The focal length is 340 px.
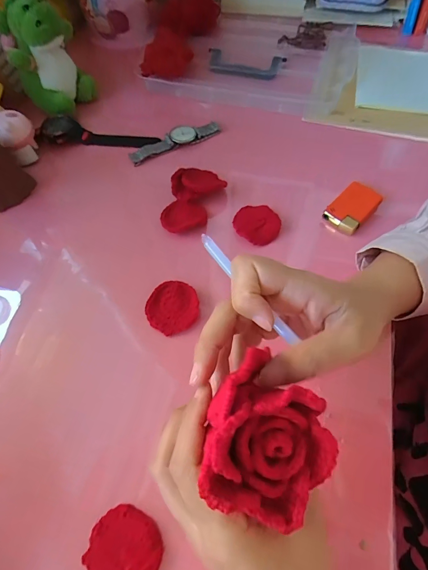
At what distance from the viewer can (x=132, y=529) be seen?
23.7cm

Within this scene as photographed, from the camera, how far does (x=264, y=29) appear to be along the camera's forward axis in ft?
1.693

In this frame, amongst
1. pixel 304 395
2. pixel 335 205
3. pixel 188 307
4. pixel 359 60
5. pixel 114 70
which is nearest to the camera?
pixel 304 395

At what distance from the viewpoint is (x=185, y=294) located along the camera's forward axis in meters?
0.320

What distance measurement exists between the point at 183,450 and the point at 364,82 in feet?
1.837

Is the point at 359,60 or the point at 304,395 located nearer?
the point at 304,395

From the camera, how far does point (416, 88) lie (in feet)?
1.637

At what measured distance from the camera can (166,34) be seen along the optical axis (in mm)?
438

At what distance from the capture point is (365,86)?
1.655ft

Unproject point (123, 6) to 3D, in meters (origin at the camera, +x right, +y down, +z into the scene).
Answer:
(-0.130, -0.401, 0.483)

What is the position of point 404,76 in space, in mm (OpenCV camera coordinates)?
(278, -304, 489)

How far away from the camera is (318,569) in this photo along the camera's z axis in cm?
17.4

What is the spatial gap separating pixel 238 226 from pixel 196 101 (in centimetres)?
22.4

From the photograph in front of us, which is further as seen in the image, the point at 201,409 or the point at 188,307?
the point at 188,307

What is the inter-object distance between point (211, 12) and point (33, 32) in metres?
0.281

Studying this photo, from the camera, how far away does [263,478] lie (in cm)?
16.7

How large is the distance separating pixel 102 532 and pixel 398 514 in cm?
35.2

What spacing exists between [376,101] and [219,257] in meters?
0.482

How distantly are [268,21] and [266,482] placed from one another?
62.7 cm

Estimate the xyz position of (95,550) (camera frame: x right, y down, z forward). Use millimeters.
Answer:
(-82, 184, 233)

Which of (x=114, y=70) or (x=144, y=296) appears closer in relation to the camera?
(x=114, y=70)

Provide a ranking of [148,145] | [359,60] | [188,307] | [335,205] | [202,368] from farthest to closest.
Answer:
1. [359,60]
2. [148,145]
3. [335,205]
4. [188,307]
5. [202,368]

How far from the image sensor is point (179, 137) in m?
0.417
